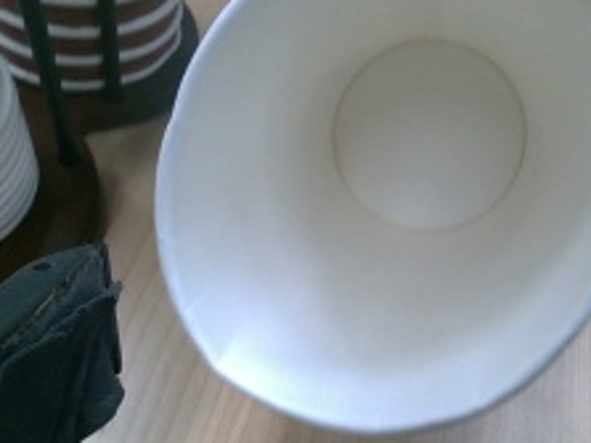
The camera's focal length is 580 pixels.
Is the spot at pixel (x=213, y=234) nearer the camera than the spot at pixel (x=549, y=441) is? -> Yes.
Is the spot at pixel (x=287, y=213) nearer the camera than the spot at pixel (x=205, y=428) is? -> Yes.
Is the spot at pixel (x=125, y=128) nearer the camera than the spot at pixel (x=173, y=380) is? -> No.
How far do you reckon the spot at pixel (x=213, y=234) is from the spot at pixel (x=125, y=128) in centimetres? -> 17.1 centimetres.
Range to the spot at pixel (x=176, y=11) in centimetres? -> 25.6 centimetres.
